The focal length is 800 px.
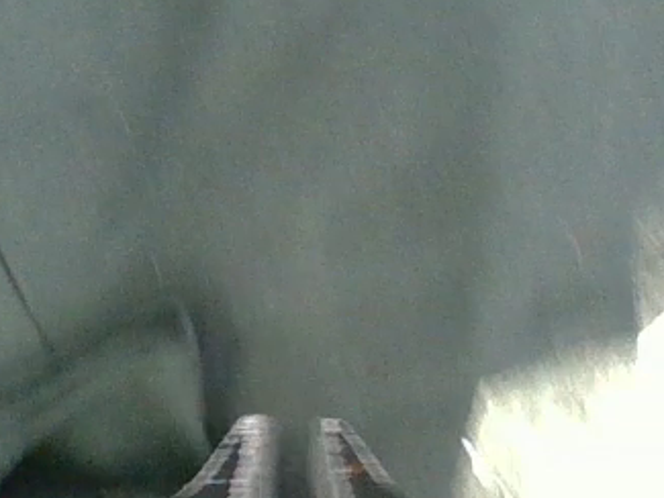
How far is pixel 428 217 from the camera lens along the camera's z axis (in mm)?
185

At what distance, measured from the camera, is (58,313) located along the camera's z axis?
0.183 m

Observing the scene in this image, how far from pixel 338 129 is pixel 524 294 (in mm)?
60

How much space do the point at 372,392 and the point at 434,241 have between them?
40 mm

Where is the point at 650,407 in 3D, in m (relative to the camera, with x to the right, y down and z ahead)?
(0.080, 0.040, 0.200)

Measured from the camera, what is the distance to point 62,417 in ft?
0.577

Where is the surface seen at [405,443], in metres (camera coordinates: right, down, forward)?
(0.018, 0.049, 0.197)

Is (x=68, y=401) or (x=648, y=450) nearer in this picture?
(x=68, y=401)

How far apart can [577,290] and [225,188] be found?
3.48 inches

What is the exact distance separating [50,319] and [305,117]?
0.075 metres

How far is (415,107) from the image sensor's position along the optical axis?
181 millimetres

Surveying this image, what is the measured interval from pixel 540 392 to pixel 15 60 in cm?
14.9

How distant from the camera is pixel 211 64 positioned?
0.183 meters

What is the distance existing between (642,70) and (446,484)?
110mm

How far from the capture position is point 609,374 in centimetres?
19.9

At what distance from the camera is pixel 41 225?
0.597ft

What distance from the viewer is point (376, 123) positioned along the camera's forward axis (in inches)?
7.14

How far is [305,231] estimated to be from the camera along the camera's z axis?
0.599ft

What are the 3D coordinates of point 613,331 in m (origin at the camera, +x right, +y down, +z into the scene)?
(0.069, 0.021, 0.198)
